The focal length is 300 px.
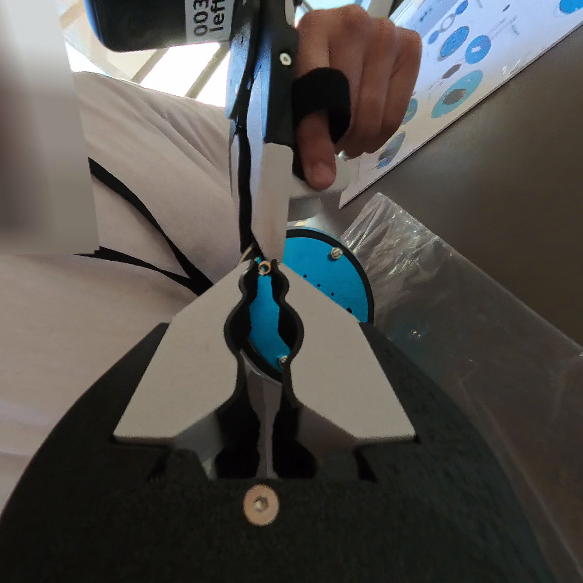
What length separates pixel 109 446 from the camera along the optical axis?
0.059 m

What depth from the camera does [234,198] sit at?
0.649ft

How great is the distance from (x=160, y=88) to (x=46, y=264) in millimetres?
2499

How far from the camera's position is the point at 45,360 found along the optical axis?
8.57 inches

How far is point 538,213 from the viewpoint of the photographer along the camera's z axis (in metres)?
0.152

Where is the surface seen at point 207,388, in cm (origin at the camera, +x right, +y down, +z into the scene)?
(-2.1, 2.4, 7.2)

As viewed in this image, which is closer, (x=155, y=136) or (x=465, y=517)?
(x=465, y=517)

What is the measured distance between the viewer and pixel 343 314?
10.1cm

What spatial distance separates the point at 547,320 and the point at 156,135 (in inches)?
14.14

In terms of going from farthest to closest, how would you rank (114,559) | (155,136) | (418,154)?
1. (155,136)
2. (418,154)
3. (114,559)

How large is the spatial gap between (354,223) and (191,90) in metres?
2.589

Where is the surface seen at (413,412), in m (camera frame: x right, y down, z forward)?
(0.027, 0.027, 0.070)

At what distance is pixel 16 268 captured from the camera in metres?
0.222

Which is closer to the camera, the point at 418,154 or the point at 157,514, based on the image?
the point at 157,514

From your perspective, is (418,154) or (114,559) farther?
(418,154)

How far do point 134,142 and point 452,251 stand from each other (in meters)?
0.301

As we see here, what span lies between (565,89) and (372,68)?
0.336 feet

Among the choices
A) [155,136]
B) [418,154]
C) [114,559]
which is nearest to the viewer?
[114,559]

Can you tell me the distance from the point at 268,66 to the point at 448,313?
149 mm

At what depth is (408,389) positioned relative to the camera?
76 mm

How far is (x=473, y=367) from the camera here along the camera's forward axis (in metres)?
0.138

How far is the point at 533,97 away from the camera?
194mm

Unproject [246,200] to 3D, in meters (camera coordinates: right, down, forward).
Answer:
(-0.029, -0.057, 0.188)
